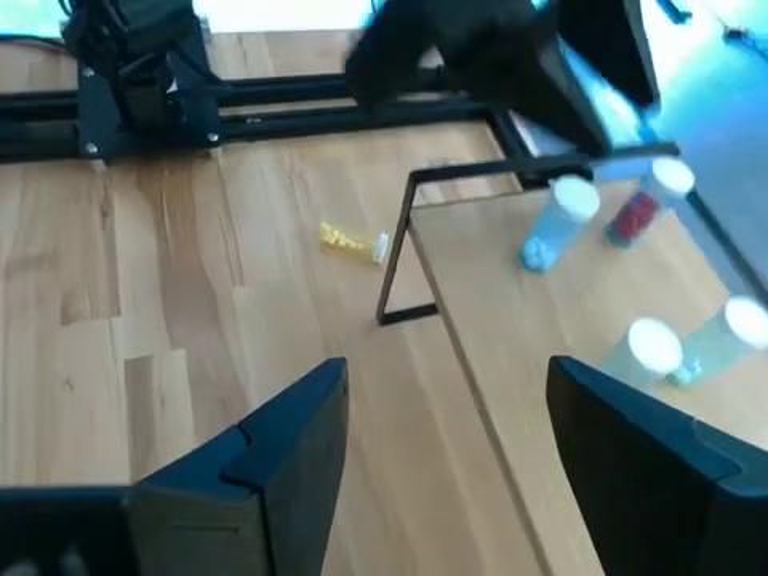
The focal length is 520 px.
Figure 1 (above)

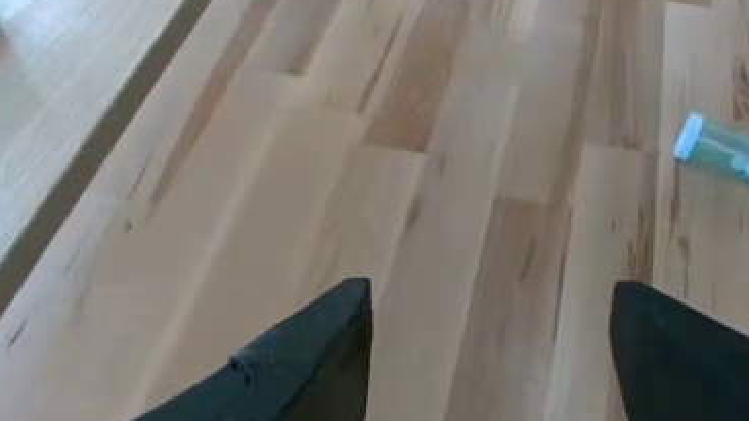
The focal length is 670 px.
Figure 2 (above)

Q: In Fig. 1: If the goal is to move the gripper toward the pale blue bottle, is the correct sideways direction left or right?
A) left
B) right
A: B
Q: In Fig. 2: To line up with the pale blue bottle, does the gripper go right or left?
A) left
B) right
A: B
